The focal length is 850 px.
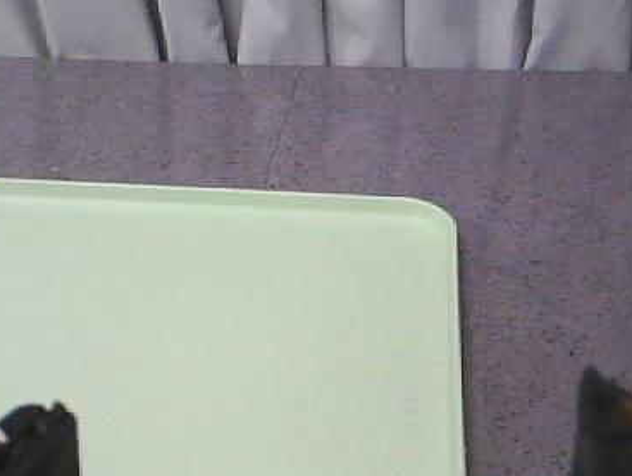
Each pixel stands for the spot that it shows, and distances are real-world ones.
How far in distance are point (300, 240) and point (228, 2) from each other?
0.313 m

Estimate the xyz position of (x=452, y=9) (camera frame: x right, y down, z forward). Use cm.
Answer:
(11.3, -19.0, 70.7)

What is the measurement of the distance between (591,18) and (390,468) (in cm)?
46.6

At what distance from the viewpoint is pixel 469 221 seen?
536 millimetres

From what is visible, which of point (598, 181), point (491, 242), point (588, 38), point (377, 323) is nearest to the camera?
point (377, 323)

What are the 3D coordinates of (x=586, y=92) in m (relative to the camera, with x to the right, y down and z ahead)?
(0.217, -0.117, 0.687)

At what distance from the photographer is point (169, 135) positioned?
63.7cm

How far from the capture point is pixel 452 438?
1.257 ft

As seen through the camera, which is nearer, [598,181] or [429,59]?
[598,181]

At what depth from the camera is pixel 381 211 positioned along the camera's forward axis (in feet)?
1.759

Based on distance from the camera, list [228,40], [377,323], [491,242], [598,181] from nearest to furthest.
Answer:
[377,323] → [491,242] → [598,181] → [228,40]

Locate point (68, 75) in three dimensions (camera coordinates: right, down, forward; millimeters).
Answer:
(-215, -141, 731)

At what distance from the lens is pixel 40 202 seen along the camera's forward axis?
551 mm

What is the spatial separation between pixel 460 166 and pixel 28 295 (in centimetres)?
30.0

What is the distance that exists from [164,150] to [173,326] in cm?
20.3

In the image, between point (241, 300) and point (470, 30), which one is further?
point (470, 30)

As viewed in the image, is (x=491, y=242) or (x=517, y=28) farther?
(x=517, y=28)

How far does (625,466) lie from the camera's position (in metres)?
0.098

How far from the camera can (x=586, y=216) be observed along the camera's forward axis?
0.540 m

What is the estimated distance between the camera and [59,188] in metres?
0.553

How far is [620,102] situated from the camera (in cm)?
67.2

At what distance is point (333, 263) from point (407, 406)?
0.388 feet

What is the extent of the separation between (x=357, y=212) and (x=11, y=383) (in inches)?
9.08
